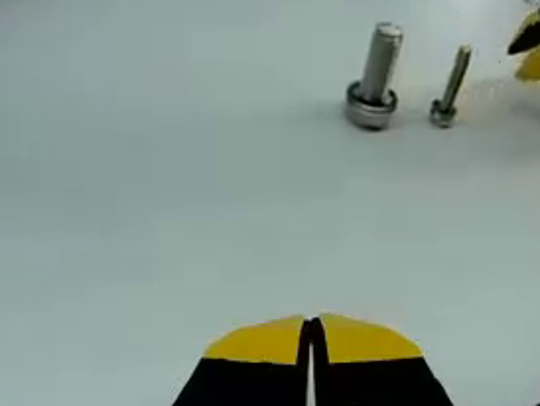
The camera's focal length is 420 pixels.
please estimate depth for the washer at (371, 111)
Roughly 26.1 cm.
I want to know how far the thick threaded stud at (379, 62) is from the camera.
It's about 24.2 cm away.
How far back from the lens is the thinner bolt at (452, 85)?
Around 25.7 cm.
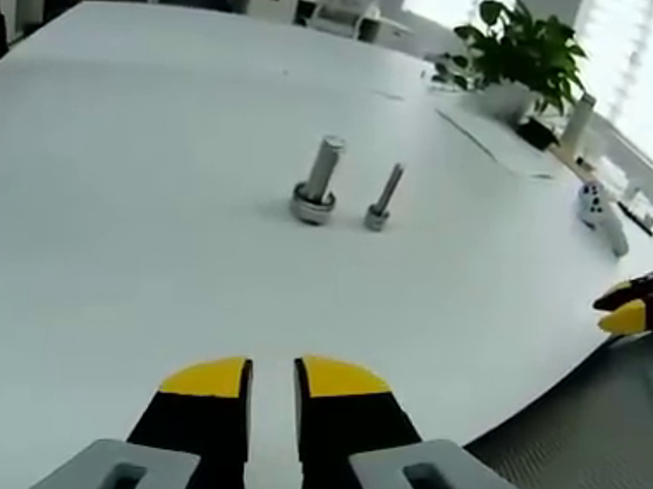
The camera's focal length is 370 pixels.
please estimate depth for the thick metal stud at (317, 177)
Roughly 27.6 cm.
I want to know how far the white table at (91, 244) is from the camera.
It's about 20.1 cm away.
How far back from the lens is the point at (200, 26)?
Around 69.8 cm.
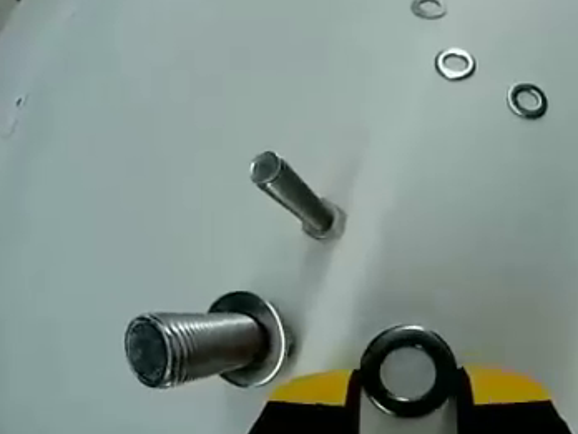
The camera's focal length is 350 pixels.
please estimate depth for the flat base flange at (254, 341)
Roughly 12.2 cm.
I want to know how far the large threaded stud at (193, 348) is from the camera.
It's about 8.8 cm away.
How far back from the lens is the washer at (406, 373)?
Around 12.0 cm.
